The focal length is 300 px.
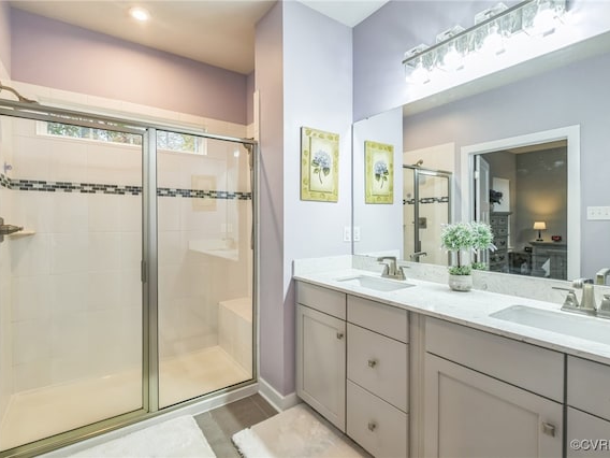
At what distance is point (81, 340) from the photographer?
7.34ft

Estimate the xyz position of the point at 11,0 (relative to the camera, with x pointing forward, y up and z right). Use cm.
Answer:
(196, 153, -197)

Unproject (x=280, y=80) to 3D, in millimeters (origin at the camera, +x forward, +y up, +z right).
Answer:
(2027, 994, -165)

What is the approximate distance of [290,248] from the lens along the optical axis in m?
2.04

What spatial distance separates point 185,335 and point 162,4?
246cm

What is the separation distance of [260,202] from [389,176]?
96cm

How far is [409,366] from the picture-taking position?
4.48 feet

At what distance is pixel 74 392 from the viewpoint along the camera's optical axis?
2.09 metres

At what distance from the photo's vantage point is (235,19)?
7.39ft

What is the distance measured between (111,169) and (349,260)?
1.96 m

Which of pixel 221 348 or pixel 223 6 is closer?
pixel 223 6

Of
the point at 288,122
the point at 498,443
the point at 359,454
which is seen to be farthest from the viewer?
the point at 288,122

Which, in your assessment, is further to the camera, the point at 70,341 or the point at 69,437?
the point at 70,341

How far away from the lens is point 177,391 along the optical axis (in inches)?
81.9

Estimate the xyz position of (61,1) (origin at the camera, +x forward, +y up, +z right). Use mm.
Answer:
(2010, 1548, -1660)

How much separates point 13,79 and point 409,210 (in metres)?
2.89

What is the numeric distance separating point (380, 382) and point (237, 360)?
136 centimetres

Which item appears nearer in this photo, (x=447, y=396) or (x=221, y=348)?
(x=447, y=396)

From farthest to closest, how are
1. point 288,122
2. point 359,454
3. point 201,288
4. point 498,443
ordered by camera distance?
point 201,288, point 288,122, point 359,454, point 498,443

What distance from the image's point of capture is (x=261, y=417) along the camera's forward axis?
193 centimetres

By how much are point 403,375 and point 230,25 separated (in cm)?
261

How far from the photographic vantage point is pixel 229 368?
242 cm

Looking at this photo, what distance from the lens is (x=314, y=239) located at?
216 cm
